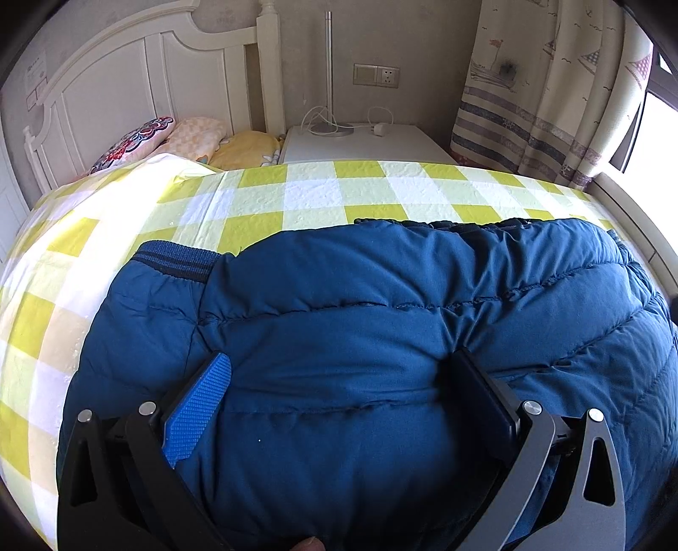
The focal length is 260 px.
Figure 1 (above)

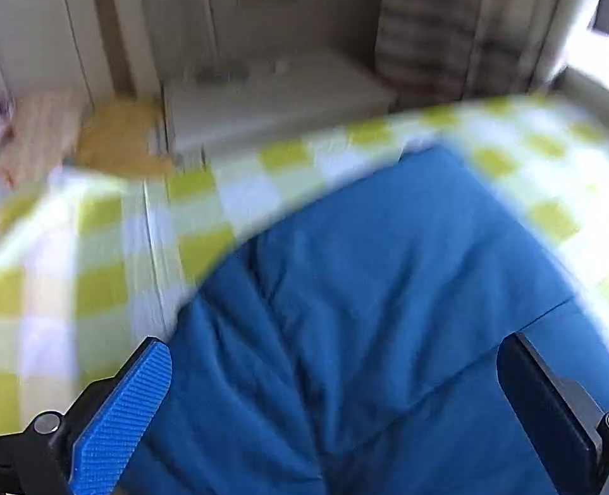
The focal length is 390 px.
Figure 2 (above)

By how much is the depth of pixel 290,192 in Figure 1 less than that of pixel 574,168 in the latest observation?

155 mm

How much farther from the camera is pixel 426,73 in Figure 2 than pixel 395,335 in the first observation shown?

750 mm

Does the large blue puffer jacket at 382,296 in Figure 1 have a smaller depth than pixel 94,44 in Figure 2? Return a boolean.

true

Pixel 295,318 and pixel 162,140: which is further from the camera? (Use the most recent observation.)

pixel 162,140

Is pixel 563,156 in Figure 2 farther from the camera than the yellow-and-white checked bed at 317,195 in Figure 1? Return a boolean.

true

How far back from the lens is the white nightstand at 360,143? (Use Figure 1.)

approx. 707 mm

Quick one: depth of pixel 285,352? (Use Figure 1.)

approx. 107 mm

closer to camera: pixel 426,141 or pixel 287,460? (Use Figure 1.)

pixel 287,460

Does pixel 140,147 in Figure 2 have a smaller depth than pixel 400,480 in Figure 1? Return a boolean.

false

